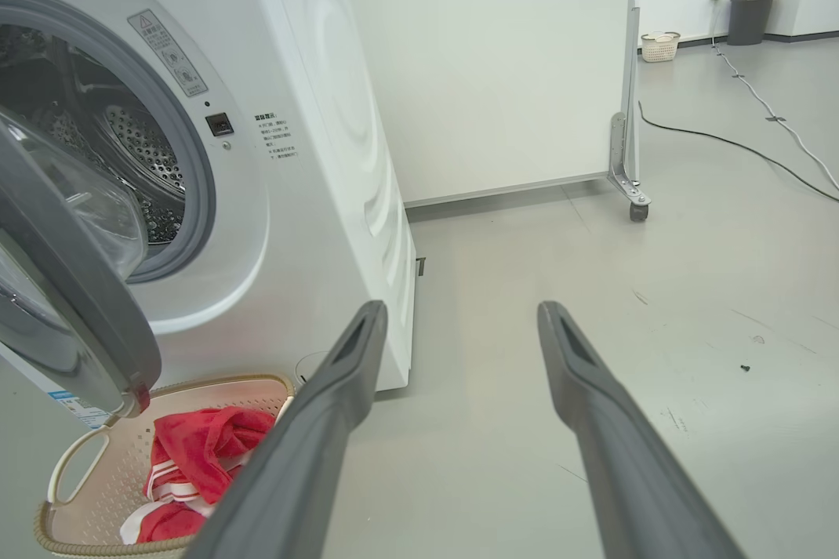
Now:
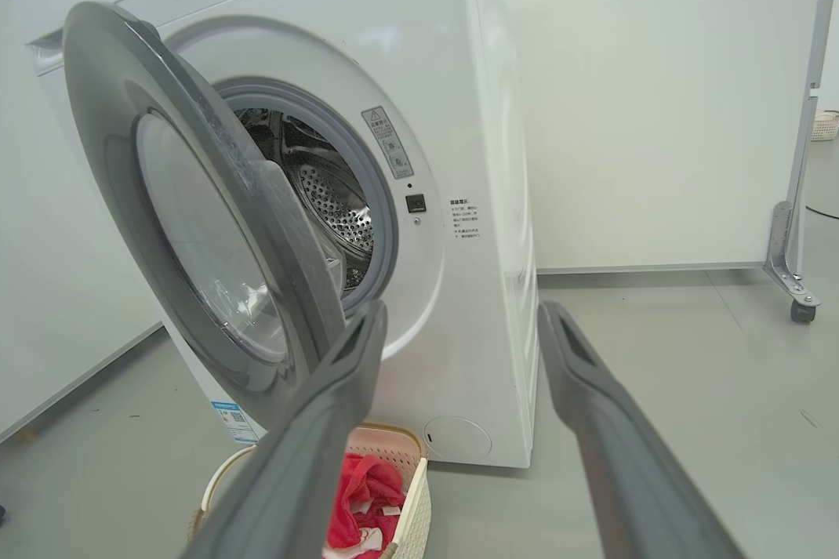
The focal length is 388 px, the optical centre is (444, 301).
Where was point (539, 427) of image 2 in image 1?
[417, 347]
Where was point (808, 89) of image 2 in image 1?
[631, 1]
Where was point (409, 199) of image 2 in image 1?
[211, 120]
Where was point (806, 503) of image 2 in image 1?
[640, 371]
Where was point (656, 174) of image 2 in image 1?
[504, 92]
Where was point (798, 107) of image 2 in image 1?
[623, 19]
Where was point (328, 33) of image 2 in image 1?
out of view
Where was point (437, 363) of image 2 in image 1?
[291, 301]
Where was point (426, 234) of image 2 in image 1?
[241, 159]
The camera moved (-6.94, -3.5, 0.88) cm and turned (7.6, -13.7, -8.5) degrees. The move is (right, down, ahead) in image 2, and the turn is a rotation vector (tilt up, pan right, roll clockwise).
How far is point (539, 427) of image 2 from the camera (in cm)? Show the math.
In image 1: (417, 347)
Lens distortion: small
With the camera's turn undone = (417, 347) rotated by (-7.6, 13.7, 8.5) degrees = (500, 403)
Parallax in x = 500 - 539 = -39 px
Pixels from centre = 500 - 444 = 56 px
Depth = (focal length · move right - pixels from centre · move ahead) / parallax = (388 · (-6.94) - 56 · 0.88) / (-39) = (-2692.72 - 49.28) / (-39) = -2742 / (-39) = 70.3 cm
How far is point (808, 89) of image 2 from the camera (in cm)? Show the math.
In image 1: (631, 1)
Lens distortion: too large to triangulate
Depth by eye ≈ 72.6 cm
